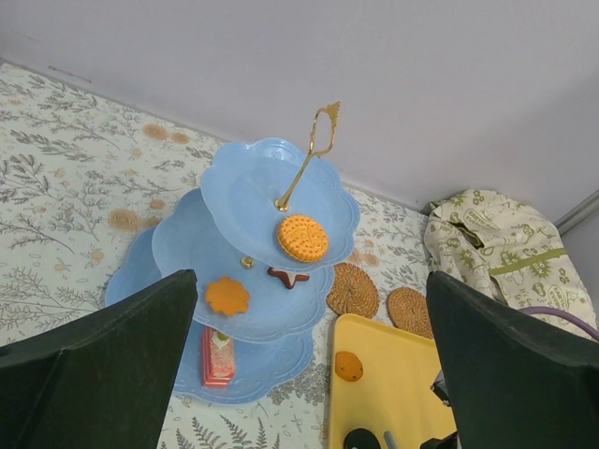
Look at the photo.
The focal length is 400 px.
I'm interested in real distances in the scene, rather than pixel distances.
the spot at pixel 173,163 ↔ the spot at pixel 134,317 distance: 58.8 cm.
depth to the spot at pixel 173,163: 65.4 cm.
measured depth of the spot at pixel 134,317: 10.2 cm.
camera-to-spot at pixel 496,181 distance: 85.1 cm.
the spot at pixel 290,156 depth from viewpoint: 41.8 cm.
